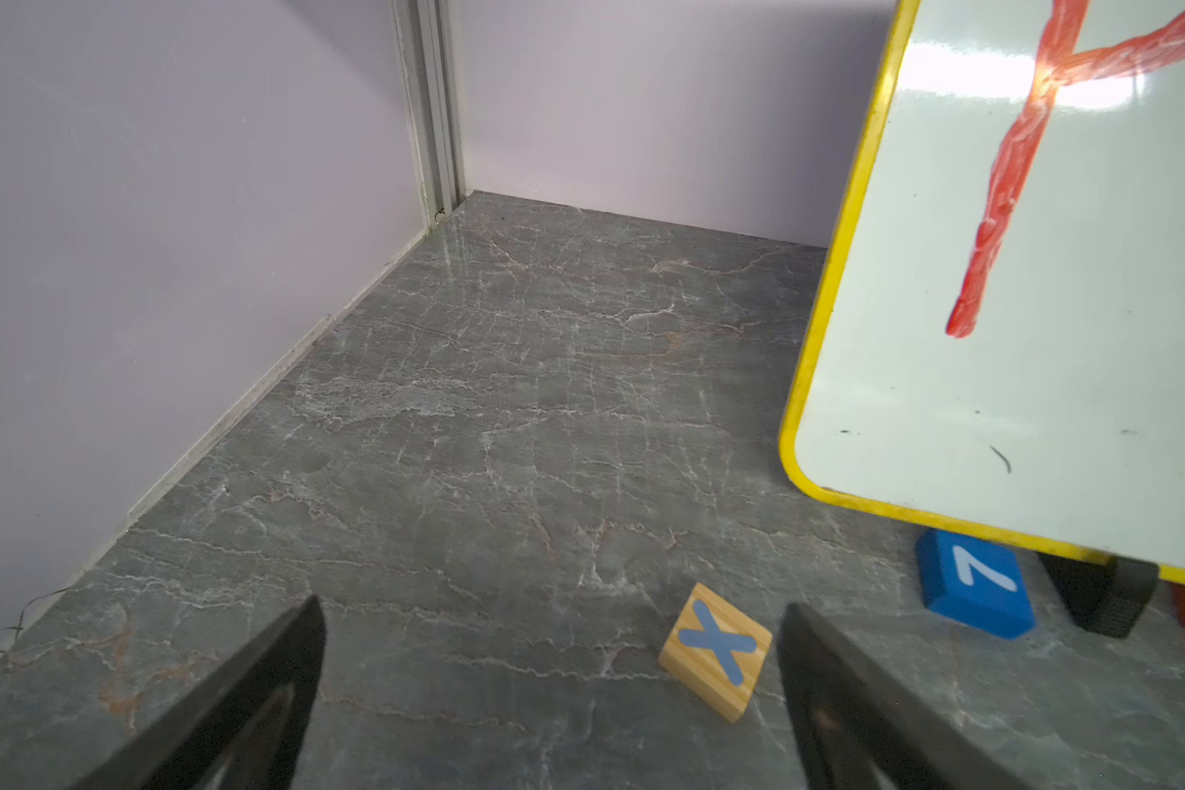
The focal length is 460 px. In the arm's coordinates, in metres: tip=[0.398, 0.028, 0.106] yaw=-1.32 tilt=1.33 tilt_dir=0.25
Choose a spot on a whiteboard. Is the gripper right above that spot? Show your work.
Whiteboard: at (1006, 426)
Spot straight below the gripper: (530, 756)
Gap right in the image ≈ 0.184 m
Gap up in the image ≈ 0.084 m
Image right, in the arm's axes = (cos(yaw), sin(yaw)) = (cos(-1.32), sin(-1.32)) = (0.248, -0.969)
Image up, in the arm's axes = (-sin(yaw), cos(yaw)) = (0.969, 0.248)
Move = gap right × image right + gap up × image up = 0.184 × (0.248, -0.969) + 0.084 × (0.969, 0.248) = (0.127, -0.157) m
Target = tip + move = (0.398, 0.028) + (0.127, -0.157) = (0.525, -0.129) m
Distance to move = √(0.127² + (-0.157)²) = 0.202 m
Lined up (within 0.02 m)? 0.202 ≥ 0.02, so no
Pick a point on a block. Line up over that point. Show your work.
Block: at (717, 645)
Spot straight below the gripper: (530, 756)
Gap right in the image ≈ 0.067 m
Gap up in the image ≈ 0.027 m
Image right, in the arm's axes = (cos(yaw), sin(yaw)) = (cos(-1.32), sin(-1.32)) = (0.248, -0.969)
Image up, in the arm's axes = (-sin(yaw), cos(yaw)) = (0.969, 0.248)
Move = gap right × image right + gap up × image up = 0.067 × (0.248, -0.969) + 0.027 × (0.969, 0.248) = (0.043, -0.058) m
Target = tip + move = (0.398, 0.028) + (0.043, -0.058) = (0.441, -0.030) m
Distance to move = √(0.043² + (-0.058)²) = 0.072 m
Already lined up (within 0.02 m)? 0.072 ≥ 0.02, so no
